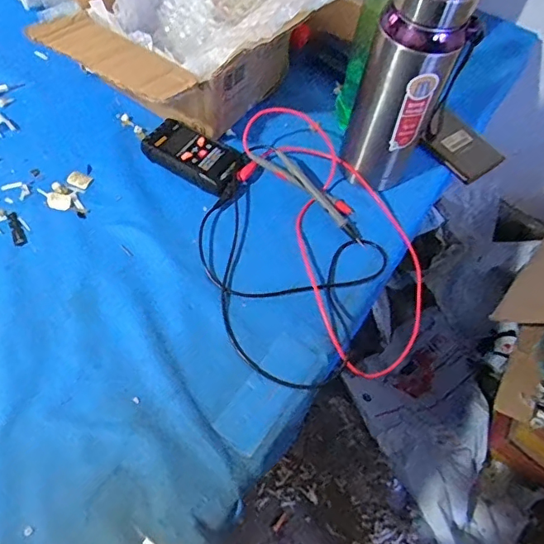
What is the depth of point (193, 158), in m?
0.571
